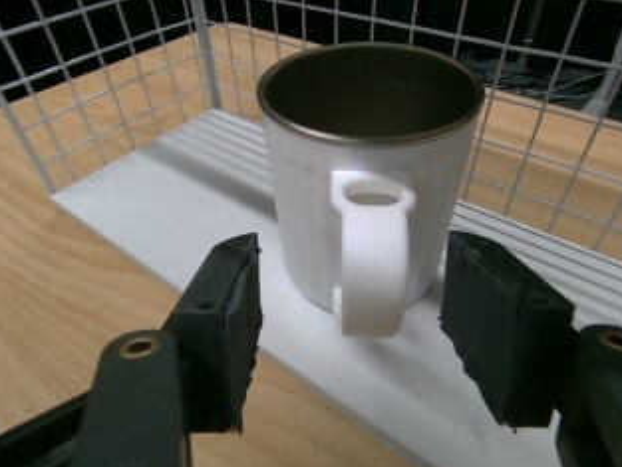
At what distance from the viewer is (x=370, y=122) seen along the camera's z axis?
0.732ft

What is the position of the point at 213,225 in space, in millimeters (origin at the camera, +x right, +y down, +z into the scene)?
(-60, -5, 269)

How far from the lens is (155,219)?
27.6 centimetres

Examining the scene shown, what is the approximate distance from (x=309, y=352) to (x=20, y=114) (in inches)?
16.01

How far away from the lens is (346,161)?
0.150 meters

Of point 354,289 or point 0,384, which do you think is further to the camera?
point 0,384

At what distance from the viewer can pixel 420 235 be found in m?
0.179

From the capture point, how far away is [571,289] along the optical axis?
21.9cm

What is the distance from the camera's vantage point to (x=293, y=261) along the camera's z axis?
8.26 inches

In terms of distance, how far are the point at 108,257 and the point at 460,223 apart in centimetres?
22.0

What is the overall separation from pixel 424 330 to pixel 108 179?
24.1 cm

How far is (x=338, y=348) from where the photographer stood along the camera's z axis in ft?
0.660

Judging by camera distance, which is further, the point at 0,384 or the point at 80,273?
the point at 80,273

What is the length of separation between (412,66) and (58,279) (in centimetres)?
23.6

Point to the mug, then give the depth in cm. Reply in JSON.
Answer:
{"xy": [370, 179], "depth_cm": 14.9}

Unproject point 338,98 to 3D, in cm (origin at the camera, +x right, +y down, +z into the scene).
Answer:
(1.4, -6.8, 21.7)

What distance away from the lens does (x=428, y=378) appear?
188mm

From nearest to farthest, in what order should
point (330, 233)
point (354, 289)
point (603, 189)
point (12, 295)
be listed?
point (354, 289) → point (330, 233) → point (12, 295) → point (603, 189)
